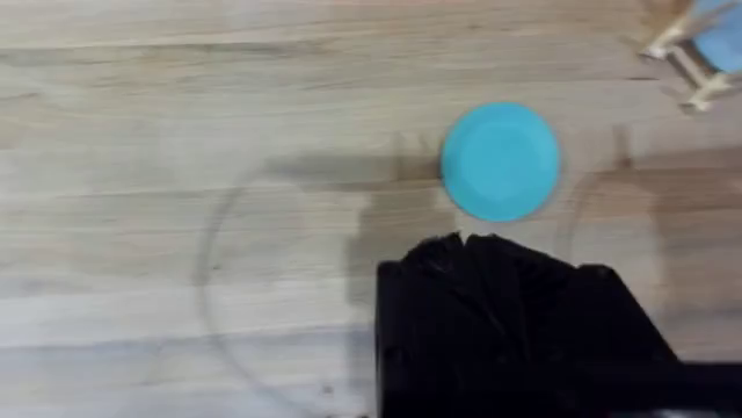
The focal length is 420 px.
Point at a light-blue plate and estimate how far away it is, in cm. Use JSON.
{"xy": [501, 158], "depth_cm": 41.4}
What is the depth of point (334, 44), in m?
0.41
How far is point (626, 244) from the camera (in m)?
0.43
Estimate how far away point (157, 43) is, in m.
0.40
